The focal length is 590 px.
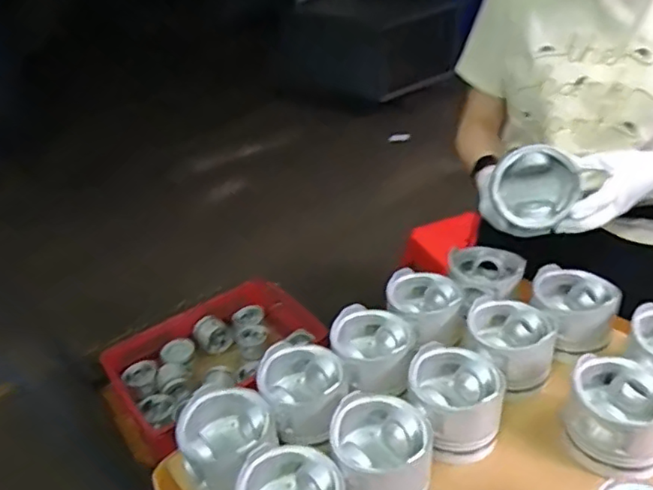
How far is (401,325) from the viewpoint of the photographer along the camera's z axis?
747mm

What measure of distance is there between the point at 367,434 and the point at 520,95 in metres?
0.608

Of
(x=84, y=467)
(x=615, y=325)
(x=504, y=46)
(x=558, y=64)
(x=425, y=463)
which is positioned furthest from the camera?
(x=84, y=467)

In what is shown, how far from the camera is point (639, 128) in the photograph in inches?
33.48

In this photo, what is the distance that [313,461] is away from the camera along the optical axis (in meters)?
0.573

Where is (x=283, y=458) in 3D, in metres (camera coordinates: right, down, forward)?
(-0.044, 0.215, 0.587)

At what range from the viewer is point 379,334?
76.4 centimetres

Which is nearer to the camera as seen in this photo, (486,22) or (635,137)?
(635,137)

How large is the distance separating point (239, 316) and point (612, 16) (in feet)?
4.717

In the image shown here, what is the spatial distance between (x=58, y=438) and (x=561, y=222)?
1610 mm

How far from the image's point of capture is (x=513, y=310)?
2.510 ft

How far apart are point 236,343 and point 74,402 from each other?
1.742 feet

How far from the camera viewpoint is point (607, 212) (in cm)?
74.5

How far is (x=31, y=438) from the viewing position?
1.761 metres

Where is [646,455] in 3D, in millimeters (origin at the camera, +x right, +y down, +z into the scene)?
(326, 215, 607)

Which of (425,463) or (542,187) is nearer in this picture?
(425,463)

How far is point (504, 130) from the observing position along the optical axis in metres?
1.052

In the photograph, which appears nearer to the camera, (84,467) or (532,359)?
(532,359)

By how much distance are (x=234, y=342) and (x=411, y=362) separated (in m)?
1.347

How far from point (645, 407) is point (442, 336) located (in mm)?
238

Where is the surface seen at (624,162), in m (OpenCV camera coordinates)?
(0.376, -0.103, 0.762)

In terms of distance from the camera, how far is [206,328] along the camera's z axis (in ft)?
6.204

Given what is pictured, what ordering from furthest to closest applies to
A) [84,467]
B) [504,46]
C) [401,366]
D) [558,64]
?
[84,467] → [504,46] → [558,64] → [401,366]
